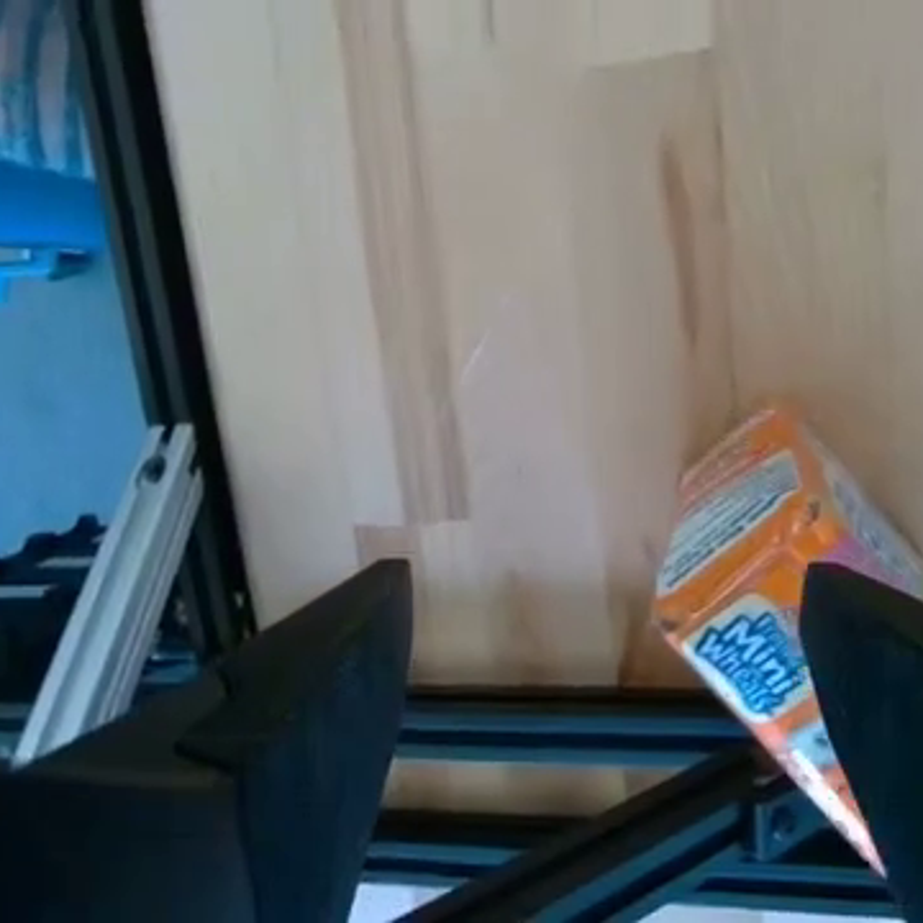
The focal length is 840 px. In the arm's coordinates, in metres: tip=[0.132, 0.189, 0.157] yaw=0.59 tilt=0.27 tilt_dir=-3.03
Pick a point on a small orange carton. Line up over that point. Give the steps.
Small orange carton: pixel (760, 603)
Where the gripper would land: (695, 395)
Offset right in the picture ≈ 0.021 m
Offset up in the picture ≈ -0.019 m
Picture right, in the arm's axes = (cos(yaw), sin(yaw)) = (cos(0.59), sin(0.59)) = (0.831, 0.556)
Picture up, in the arm's axes = (-sin(yaw), cos(yaw)) = (-0.556, 0.831)
Move = offset right · picture right + offset up · picture up = 0.021 · (0.831, 0.556) + (-0.019) · (-0.556, 0.831) = (0.028, -0.004) m
New position = tip + move = (0.132, 0.189) + (0.028, -0.004) = (0.160, 0.185) m
Length of the move = √(0.028² + (-0.004)²) = 0.028 m
Already lined up (within 0.02 m)? 0.028 ≥ 0.02, so no
